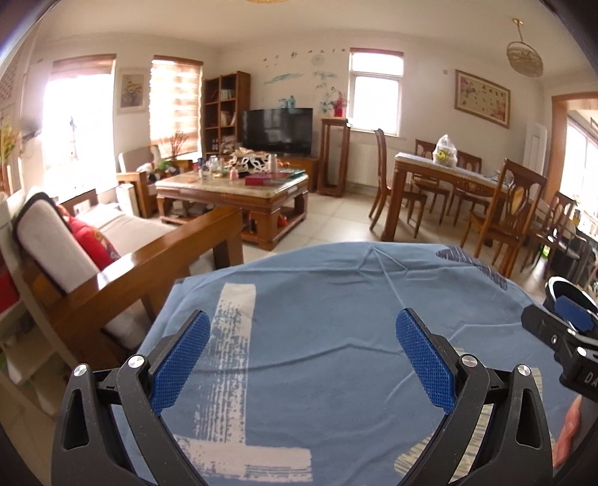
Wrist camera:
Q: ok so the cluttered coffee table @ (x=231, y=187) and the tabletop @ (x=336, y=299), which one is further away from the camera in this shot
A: My answer is the cluttered coffee table.
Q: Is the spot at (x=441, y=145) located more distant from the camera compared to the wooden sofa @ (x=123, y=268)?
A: Yes.
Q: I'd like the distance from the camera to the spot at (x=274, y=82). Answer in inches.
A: Estimated at 123.4 inches.
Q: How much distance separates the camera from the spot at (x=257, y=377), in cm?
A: Somewhere near 16.8 centimetres.
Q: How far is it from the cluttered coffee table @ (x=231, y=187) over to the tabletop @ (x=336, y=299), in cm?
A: Roughly 171.1 centimetres in a straight line.
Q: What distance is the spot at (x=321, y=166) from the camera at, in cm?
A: The spot at (x=321, y=166) sits about 313.6 centimetres away.
